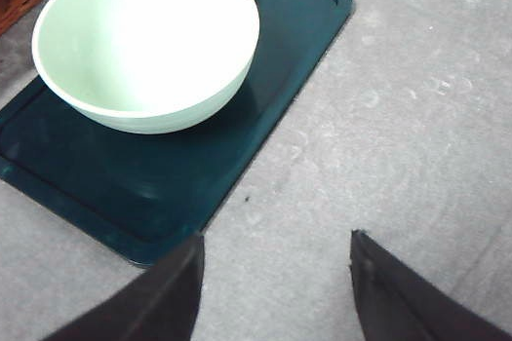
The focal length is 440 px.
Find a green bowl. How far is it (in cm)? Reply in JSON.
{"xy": [144, 42], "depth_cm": 31.6}
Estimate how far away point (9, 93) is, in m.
0.314
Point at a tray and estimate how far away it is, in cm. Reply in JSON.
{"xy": [137, 191], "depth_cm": 27.7}
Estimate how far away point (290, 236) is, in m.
0.269
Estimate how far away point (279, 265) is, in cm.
26.0
